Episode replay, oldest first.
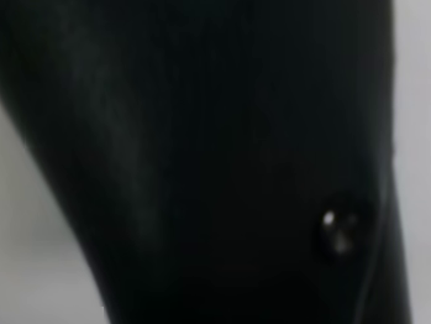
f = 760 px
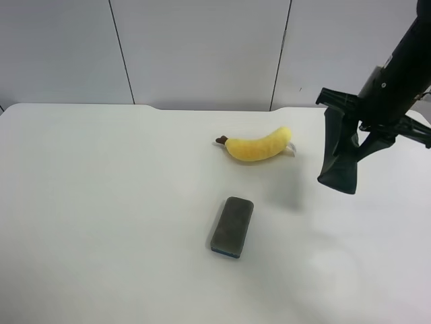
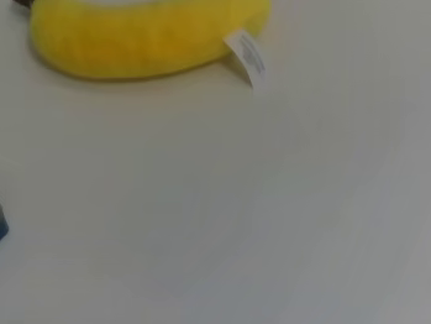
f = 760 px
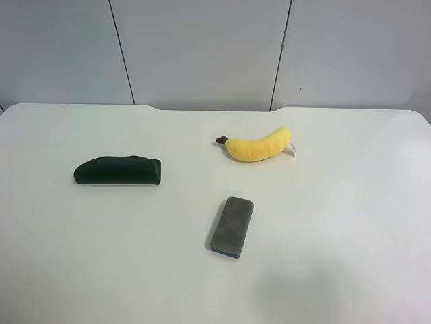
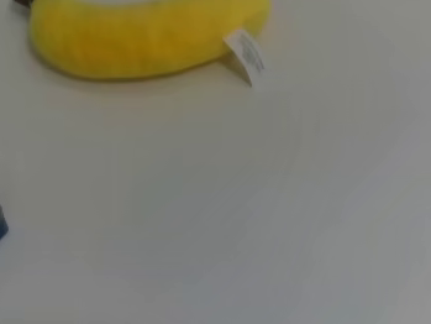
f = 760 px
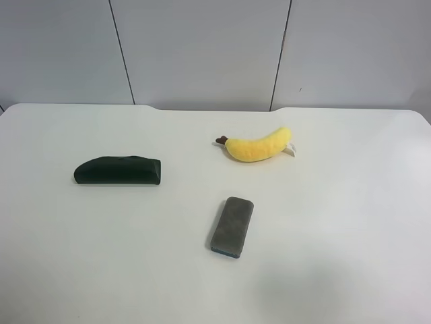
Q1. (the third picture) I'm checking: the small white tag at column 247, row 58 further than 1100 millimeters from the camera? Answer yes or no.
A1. No.

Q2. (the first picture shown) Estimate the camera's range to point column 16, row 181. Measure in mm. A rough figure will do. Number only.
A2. 248

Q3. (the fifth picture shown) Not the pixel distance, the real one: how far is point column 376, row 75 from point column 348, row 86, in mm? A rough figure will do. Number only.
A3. 21

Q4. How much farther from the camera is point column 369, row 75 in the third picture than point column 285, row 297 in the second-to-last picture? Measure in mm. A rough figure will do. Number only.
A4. 102

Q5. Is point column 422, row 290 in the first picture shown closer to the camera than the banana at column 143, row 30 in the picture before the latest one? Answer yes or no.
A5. Yes.

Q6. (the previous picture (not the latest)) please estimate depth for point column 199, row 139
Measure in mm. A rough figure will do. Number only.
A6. 474

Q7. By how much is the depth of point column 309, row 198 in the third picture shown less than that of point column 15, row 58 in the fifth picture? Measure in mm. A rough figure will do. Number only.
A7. 87

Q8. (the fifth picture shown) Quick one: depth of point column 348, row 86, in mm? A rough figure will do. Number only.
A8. 496

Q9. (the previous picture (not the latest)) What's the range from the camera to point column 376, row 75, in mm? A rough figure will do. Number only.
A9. 501

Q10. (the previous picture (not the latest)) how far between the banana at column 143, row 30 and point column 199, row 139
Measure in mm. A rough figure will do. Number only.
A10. 75

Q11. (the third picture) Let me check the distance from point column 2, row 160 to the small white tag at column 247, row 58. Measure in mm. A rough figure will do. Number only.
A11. 165

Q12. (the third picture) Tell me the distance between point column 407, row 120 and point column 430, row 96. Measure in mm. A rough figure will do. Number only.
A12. 27

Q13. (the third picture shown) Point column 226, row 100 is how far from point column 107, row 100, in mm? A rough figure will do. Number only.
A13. 77

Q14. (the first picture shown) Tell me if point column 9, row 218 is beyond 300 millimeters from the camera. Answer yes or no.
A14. No.

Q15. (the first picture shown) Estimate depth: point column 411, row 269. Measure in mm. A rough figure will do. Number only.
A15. 242

